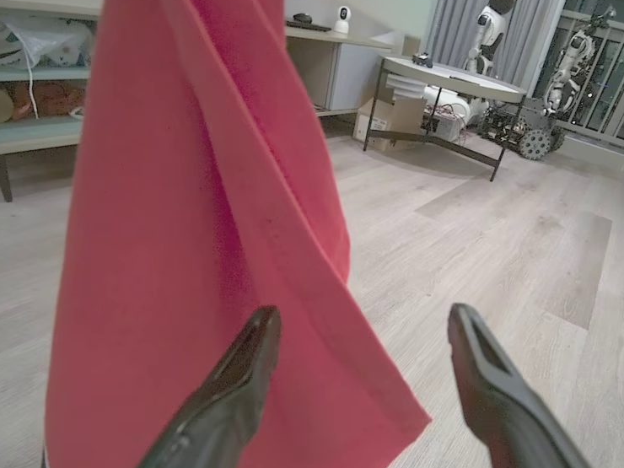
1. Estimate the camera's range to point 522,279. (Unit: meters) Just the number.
1.353
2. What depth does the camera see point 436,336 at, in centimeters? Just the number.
102.6
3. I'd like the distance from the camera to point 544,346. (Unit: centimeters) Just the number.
105.3
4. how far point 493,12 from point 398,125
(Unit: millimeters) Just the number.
1389
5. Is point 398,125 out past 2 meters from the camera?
Yep.
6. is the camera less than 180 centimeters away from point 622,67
Nope.
